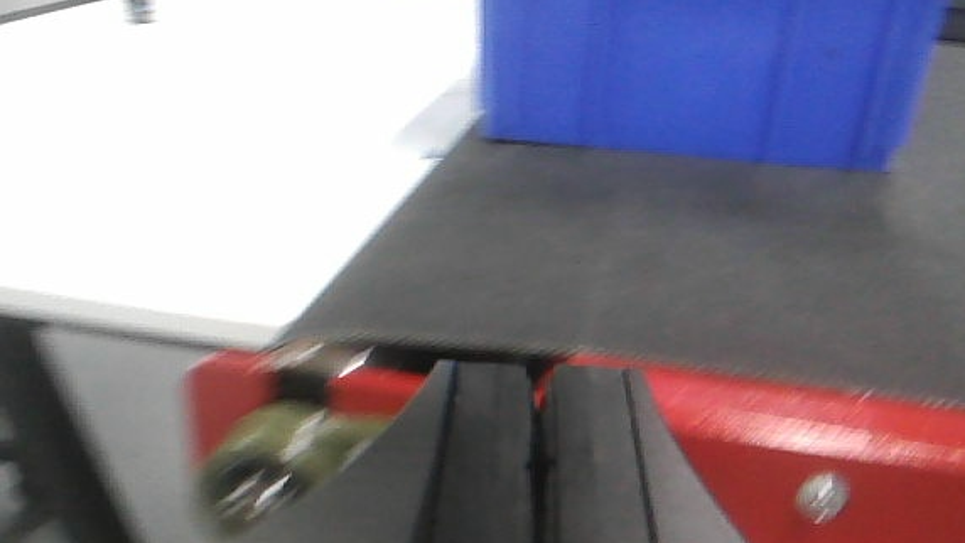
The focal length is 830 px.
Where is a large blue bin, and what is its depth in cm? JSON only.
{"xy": [677, 22], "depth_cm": 57.1}
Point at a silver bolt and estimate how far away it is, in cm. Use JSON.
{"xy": [822, 498], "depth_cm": 33.4}
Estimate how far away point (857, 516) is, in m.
0.336
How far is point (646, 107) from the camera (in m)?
0.605
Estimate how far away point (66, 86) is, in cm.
81.9
